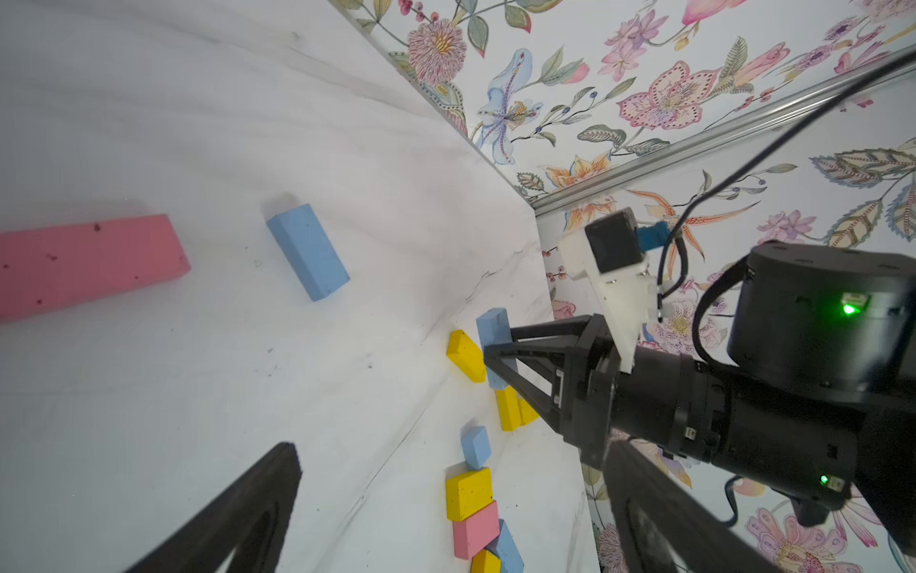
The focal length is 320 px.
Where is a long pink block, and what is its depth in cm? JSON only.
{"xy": [85, 263], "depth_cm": 13.3}
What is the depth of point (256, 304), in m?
0.199
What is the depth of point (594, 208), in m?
0.778
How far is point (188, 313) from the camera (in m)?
0.170
